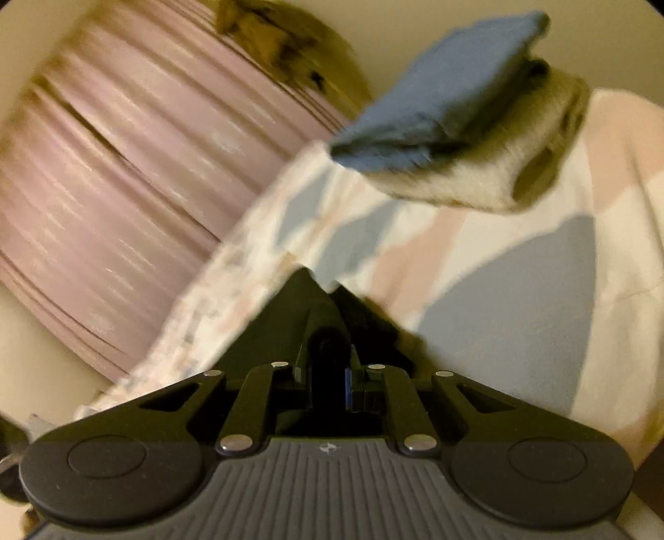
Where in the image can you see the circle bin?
I don't see any circle bin in this image.

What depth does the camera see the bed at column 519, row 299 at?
About 14.2 cm from the camera.

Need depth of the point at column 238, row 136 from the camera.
173.8 cm.

